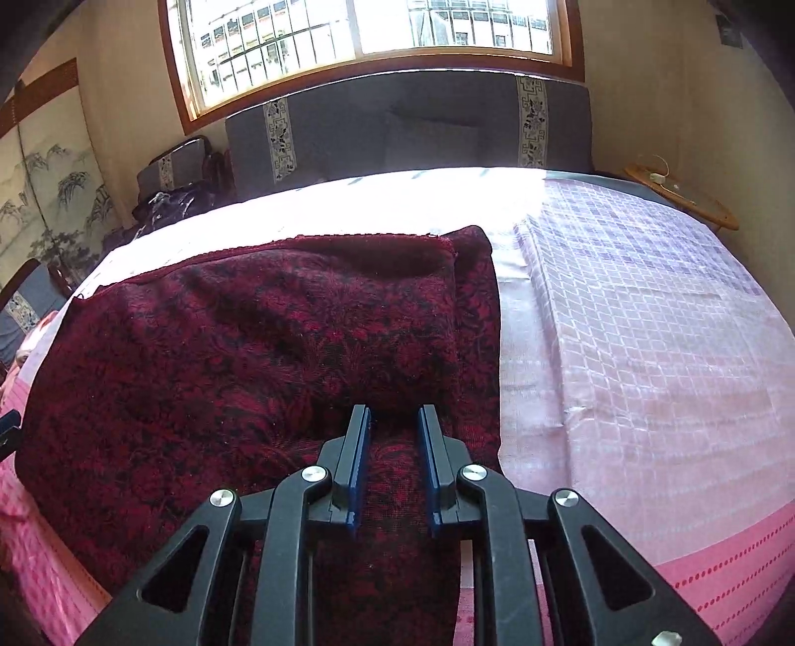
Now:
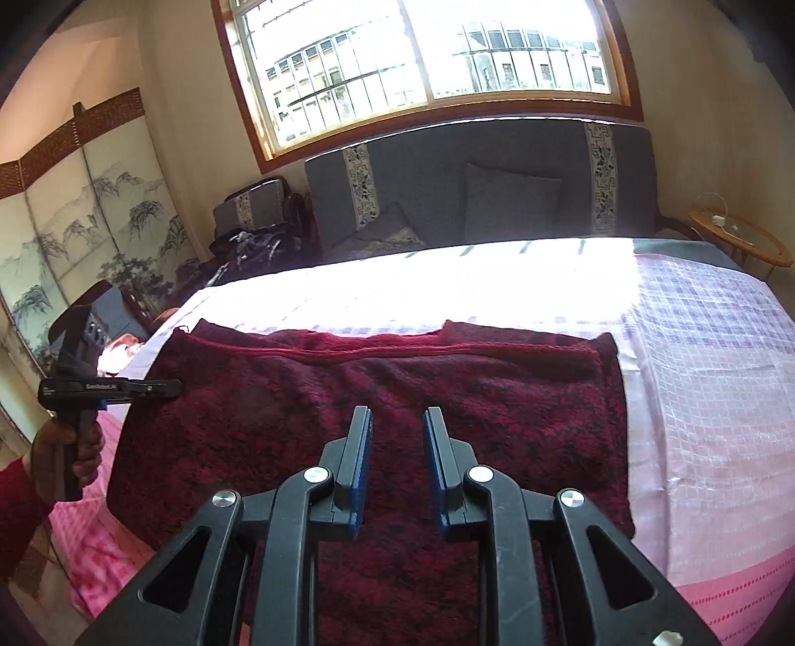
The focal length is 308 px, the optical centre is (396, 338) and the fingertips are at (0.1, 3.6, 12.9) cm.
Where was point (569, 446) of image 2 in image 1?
[386, 358]
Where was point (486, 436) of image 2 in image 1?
[277, 334]
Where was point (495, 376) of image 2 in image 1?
[304, 267]
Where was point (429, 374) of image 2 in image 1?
[232, 272]
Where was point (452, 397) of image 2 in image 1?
[249, 291]
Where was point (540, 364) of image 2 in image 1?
[366, 255]
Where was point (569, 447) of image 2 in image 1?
[386, 360]
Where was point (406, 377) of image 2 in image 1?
[210, 278]
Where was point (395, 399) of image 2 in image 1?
[197, 302]
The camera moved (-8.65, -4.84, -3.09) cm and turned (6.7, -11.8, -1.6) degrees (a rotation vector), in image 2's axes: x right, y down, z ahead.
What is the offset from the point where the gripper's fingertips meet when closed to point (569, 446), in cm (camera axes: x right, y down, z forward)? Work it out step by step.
Same point in image 1: (386, 358)
Lens distortion: too large to triangulate
Depth by eye ≈ 16.3 cm
Right of the camera ≈ 10.9 cm
Down from the camera ≈ 6.8 cm
From the fingertips = (right, down, depth) - fingertips = (10.9, 6.8, 16.3) - (0.1, 3.6, 12.9) = (10.8, 3.2, 3.4) cm
Would the fingertips close on that exact spot? no
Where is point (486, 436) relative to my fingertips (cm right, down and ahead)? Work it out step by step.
Same point in image 1: (277, 334)
Lens distortion: too large to triangulate
Depth by eye ≈ 18.4 cm
Right of the camera ≈ 5.8 cm
Down from the camera ≈ 6.3 cm
From the fingertips = (right, down, depth) - fingertips = (5.8, 6.3, 18.4) - (0.1, 3.6, 12.9) = (5.7, 2.7, 5.5) cm
Would the fingertips close on that exact spot? no
